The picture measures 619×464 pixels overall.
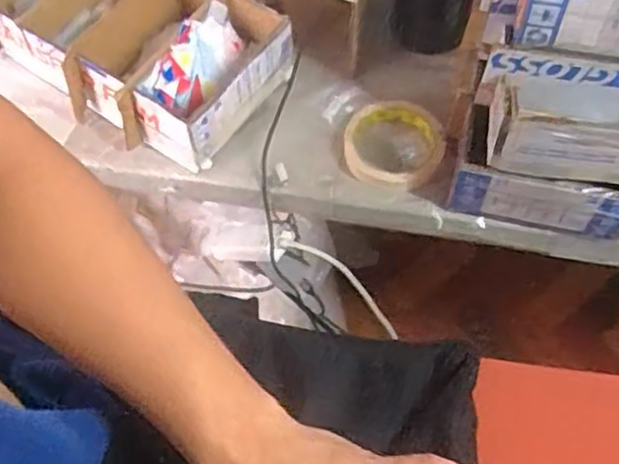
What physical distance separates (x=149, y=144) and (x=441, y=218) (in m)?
0.293

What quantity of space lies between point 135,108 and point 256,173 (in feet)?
0.419

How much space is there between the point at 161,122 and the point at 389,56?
0.878 feet

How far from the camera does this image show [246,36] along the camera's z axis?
28.06 inches

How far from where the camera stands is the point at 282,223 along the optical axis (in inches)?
29.36

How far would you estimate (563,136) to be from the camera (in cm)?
51.3

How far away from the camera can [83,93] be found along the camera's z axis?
706 mm

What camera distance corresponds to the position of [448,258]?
143.8 cm

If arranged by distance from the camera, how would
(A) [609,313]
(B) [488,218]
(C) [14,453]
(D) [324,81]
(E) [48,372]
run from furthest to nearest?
1. (A) [609,313]
2. (D) [324,81]
3. (B) [488,218]
4. (E) [48,372]
5. (C) [14,453]

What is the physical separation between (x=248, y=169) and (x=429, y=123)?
0.607 ft

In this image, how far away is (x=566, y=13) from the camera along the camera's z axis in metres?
0.484

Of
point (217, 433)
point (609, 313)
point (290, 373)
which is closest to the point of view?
point (217, 433)

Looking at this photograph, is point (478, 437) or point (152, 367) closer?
point (152, 367)

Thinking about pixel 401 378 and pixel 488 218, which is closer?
pixel 401 378

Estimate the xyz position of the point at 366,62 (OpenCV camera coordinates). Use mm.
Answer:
(64, -190, 773)

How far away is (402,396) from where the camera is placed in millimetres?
435

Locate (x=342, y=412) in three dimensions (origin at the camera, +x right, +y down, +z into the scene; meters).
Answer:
(0.021, 0.116, 0.442)

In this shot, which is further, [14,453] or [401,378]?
[401,378]

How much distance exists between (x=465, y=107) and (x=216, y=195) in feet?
0.847

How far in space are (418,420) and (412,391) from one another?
1.7 centimetres

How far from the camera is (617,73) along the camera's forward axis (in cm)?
52.5

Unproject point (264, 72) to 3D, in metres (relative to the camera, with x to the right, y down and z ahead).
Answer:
(-0.044, -0.156, 0.678)

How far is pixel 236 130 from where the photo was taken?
0.686 metres
